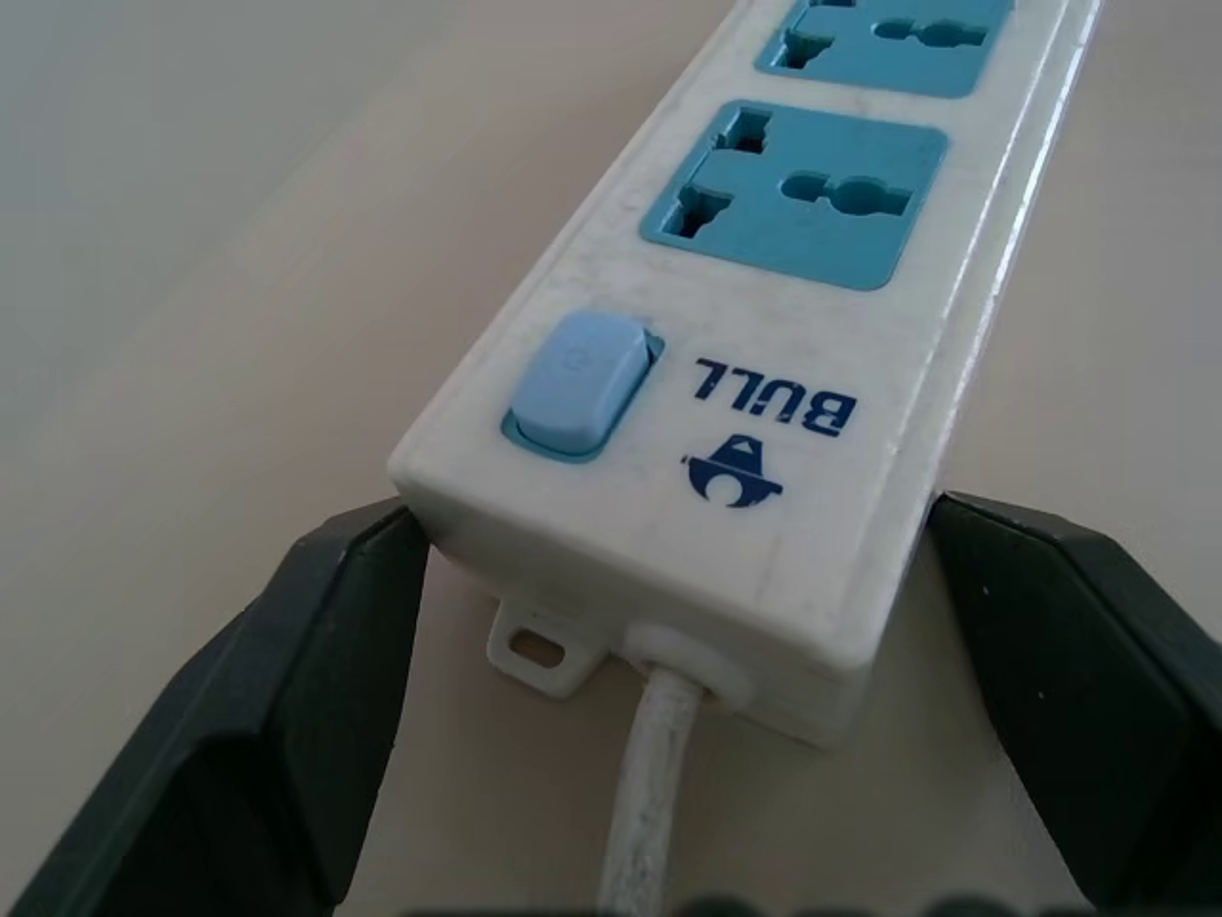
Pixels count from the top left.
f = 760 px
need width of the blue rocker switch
1.2 cm
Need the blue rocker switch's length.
1.8 cm
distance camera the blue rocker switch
8.2 cm
